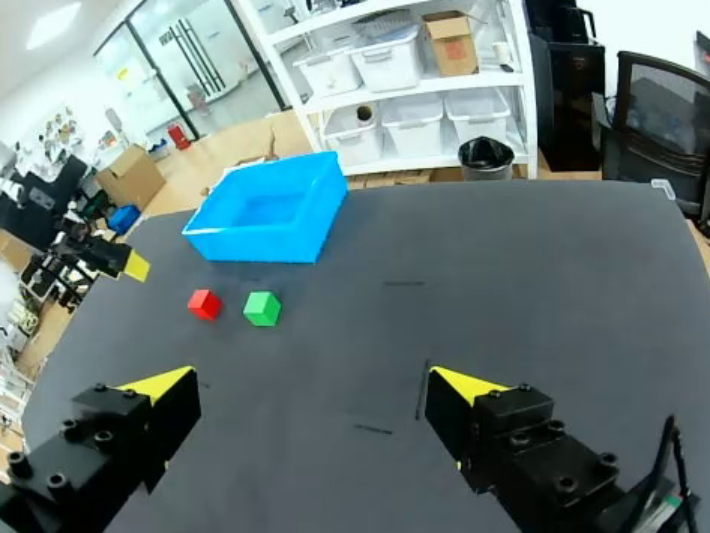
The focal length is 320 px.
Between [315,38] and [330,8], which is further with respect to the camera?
[315,38]

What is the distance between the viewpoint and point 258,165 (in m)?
0.508

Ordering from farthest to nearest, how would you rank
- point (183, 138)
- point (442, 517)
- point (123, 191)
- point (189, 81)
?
1. point (183, 138)
2. point (189, 81)
3. point (123, 191)
4. point (442, 517)

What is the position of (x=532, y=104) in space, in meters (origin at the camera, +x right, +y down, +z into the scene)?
(0.778, -0.685, 1.081)

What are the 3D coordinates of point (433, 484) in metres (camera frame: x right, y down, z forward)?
(0.066, 0.171, 0.203)

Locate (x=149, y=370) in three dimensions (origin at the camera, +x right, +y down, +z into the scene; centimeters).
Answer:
(-29.3, 15.3, 37.1)

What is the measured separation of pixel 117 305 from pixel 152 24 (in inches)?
159.85

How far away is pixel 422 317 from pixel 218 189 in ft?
1.346

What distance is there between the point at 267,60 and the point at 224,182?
3.271m

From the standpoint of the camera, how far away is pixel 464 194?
1.345ft

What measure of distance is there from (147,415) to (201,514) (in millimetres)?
280

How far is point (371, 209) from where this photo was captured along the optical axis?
0.449 m

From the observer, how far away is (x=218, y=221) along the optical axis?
1.679ft

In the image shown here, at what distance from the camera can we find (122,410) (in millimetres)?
57

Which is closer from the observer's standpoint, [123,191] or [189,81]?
[123,191]

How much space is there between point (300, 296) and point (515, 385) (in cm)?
26.0

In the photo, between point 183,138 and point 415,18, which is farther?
point 183,138

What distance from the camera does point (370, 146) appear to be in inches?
60.44

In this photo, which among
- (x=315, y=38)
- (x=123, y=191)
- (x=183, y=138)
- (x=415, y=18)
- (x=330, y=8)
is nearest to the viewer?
(x=330, y=8)

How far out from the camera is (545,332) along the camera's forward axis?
253 millimetres

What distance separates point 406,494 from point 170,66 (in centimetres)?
447.3

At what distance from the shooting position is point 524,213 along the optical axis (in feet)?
1.159

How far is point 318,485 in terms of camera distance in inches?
8.90
